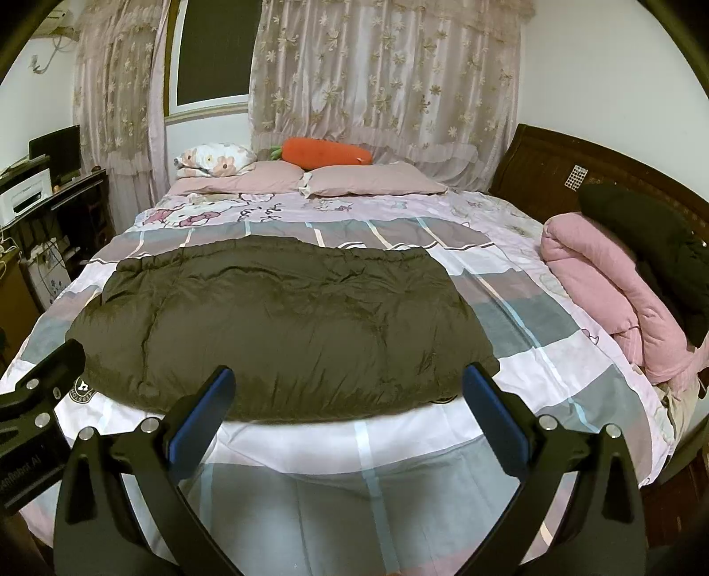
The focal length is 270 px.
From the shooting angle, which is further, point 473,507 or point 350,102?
point 350,102

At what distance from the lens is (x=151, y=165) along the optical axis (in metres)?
1.206

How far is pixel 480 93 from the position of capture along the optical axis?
1217mm

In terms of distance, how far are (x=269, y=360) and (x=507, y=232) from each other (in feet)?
3.378

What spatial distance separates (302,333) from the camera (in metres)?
0.292

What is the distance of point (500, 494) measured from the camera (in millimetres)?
231

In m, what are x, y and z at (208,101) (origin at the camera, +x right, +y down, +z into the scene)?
(-0.865, -1.141, 1.198)

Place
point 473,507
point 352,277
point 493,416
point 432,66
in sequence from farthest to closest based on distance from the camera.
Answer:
point 432,66 > point 352,277 > point 473,507 > point 493,416

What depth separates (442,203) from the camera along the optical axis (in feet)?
3.841

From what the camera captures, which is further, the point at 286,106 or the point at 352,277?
the point at 286,106

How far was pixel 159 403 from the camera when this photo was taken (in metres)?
0.243

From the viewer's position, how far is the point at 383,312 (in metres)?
0.345

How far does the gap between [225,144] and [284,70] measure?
1.731 feet

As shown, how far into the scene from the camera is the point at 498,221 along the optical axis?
1.067m

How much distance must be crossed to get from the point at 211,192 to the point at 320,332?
1098 mm

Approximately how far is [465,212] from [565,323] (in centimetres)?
70.1

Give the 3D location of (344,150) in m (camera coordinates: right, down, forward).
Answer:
(-0.032, -0.740, 1.327)

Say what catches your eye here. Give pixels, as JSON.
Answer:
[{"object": "dark garment", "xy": [656, 247]}, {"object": "folded pink quilt", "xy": [612, 283]}]
